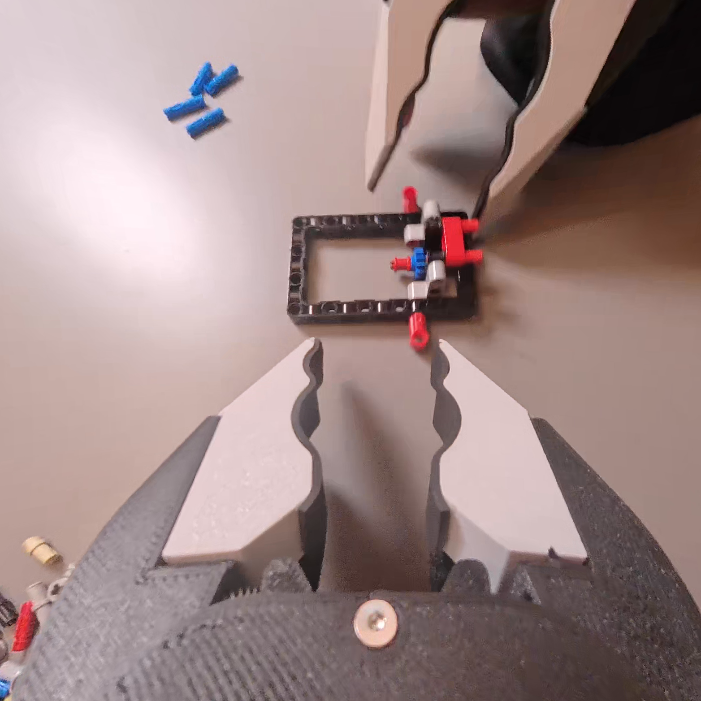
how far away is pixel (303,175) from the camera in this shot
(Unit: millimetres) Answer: 211
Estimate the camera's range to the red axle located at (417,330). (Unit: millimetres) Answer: 164
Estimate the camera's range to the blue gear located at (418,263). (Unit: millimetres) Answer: 169
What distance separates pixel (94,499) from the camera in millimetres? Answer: 154
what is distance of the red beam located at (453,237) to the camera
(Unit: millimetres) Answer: 163
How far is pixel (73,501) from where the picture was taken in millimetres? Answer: 154
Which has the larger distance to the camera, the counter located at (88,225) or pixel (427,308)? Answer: counter located at (88,225)
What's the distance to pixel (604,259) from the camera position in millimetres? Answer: 181
